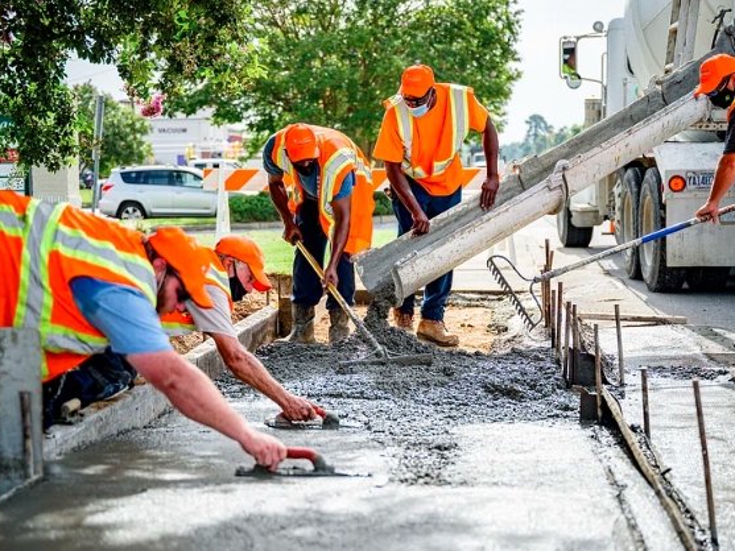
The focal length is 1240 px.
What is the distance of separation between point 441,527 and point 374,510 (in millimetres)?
284

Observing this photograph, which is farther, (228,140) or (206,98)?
(228,140)

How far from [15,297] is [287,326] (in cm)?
502

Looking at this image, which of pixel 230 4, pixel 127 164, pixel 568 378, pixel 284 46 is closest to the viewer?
pixel 568 378

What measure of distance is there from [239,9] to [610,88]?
28.3ft

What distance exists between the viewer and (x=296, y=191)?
8.54 metres

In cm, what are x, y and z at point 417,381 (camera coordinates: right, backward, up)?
(27, -677, -58)

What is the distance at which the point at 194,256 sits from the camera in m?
4.20

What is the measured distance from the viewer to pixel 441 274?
8215mm

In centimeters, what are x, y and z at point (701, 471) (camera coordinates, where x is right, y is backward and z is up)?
(127, -472, -75)

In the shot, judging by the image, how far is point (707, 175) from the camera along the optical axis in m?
10.5

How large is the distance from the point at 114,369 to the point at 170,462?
31.7 inches

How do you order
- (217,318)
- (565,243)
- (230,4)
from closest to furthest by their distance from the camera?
(217,318)
(230,4)
(565,243)

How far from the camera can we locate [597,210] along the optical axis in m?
16.4

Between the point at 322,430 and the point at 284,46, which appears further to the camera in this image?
the point at 284,46

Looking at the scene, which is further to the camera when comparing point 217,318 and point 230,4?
point 230,4

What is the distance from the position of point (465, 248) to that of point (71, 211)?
4357 mm

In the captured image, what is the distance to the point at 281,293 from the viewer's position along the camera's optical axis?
960cm

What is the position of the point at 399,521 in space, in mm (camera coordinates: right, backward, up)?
(97, -3808, -753)

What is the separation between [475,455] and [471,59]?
72.3 feet

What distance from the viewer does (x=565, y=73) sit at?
16.7 meters

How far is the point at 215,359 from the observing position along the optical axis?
7101mm

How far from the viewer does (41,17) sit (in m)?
7.75
